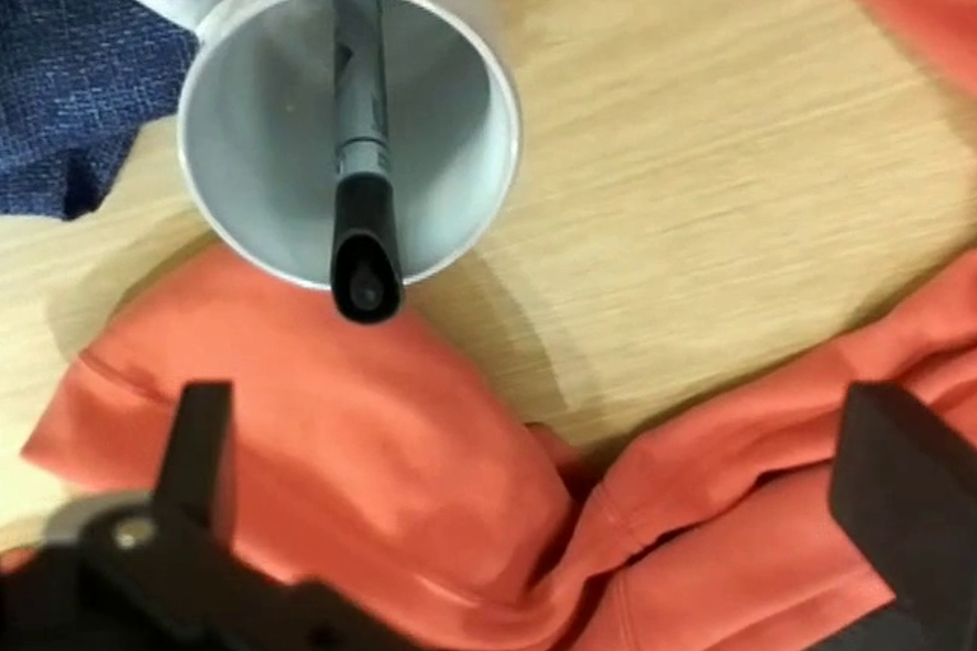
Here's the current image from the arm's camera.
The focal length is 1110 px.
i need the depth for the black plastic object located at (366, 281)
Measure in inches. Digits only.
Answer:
11.7
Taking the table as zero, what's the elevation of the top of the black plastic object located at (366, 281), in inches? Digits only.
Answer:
5.3
